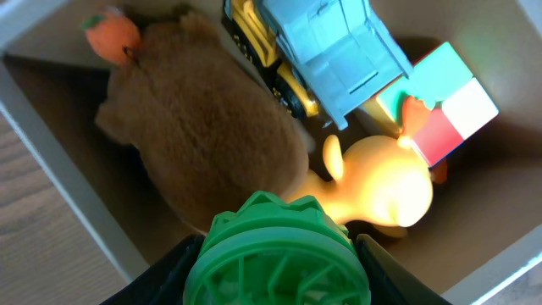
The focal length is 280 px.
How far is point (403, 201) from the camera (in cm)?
13.5
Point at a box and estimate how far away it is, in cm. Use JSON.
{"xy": [475, 238], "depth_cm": 12.1}
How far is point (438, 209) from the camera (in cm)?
15.6
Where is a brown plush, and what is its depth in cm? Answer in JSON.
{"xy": [209, 130], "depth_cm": 10.6}
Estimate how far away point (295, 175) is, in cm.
13.0
